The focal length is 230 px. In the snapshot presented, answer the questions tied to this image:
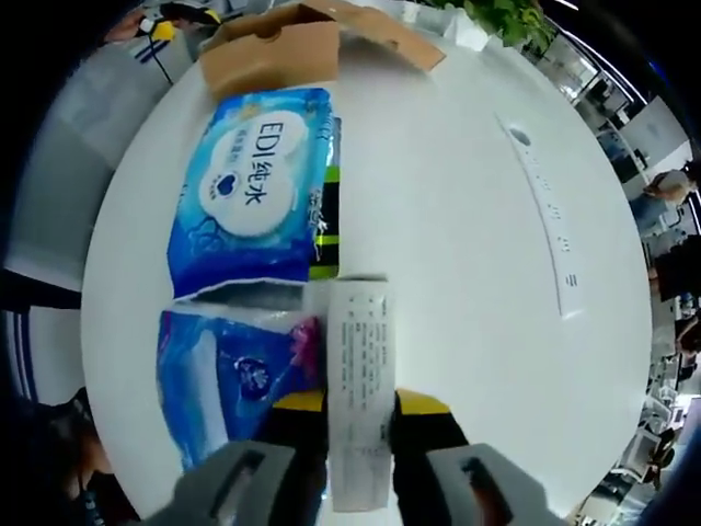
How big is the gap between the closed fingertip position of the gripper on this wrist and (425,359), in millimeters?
42

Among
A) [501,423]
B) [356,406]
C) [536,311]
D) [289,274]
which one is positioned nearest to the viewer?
[356,406]

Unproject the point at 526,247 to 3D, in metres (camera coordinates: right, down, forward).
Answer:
(0.161, -0.035, 0.181)

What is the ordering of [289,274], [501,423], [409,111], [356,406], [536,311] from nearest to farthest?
[356,406] → [289,274] → [501,423] → [536,311] → [409,111]

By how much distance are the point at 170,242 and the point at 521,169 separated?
35.7 centimetres

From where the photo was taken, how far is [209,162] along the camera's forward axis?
129 mm

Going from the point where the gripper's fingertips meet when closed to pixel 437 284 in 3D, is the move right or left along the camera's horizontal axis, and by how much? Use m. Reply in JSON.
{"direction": "right", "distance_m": 0.045}

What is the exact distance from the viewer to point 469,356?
155 millimetres

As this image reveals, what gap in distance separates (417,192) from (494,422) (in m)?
0.21

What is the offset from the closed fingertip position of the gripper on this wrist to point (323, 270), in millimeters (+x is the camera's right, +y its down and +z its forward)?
(-36, -64, 27)

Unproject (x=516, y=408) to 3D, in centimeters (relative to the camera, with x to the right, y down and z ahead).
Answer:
(13.9, 11.2, 14.9)

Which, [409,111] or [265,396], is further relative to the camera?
[409,111]

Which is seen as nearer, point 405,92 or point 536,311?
point 536,311

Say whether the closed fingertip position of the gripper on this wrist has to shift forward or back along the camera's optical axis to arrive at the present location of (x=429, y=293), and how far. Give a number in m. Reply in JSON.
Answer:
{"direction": "forward", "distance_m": 0.034}

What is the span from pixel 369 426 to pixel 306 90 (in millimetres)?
238

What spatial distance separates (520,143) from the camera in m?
0.22

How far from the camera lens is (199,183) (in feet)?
0.41

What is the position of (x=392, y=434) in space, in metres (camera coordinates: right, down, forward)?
(0.013, 0.062, 0.080)

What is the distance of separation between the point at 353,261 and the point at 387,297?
0.234 ft

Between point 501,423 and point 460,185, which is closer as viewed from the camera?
point 501,423

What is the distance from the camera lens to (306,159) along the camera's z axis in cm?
13.5

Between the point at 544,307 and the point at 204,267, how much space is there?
28.1cm

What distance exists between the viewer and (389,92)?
0.685 feet

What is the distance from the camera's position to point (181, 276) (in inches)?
4.52

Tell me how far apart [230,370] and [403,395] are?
0.08 m

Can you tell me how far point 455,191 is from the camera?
18.3 centimetres

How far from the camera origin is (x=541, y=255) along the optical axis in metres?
0.18
